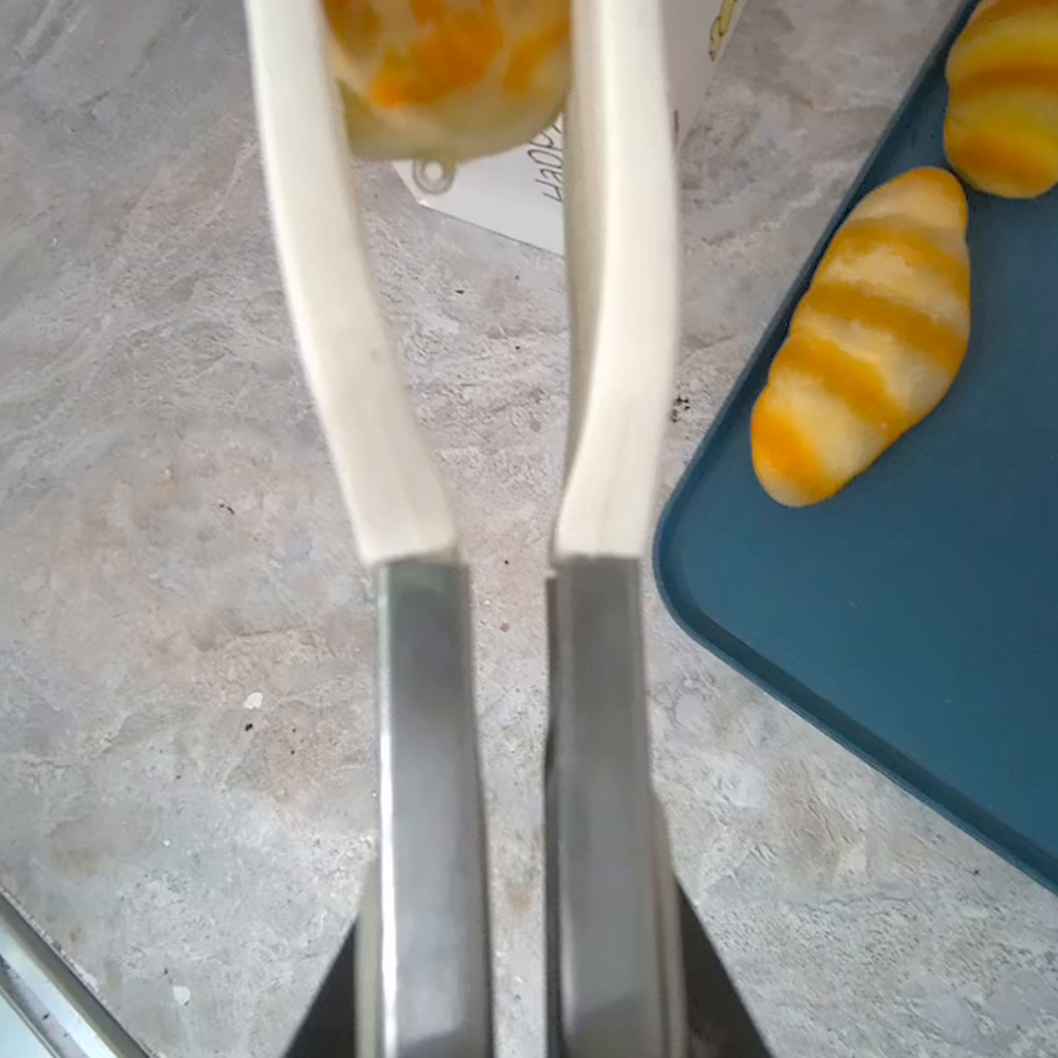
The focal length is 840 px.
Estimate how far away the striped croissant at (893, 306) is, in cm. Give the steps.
Actual size ≈ 13.1 cm
Opposite edges: (791, 506), (958, 181)
Apparent size = sqrt((958 - 791)^2 + (506 - 181)^2) = 365 px
Depth = focal length * actual size / apparent size = 840 * 13.1 / 365 = 30.1 cm
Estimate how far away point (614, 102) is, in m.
0.078
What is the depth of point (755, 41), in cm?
38.7
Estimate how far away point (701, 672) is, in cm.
32.5
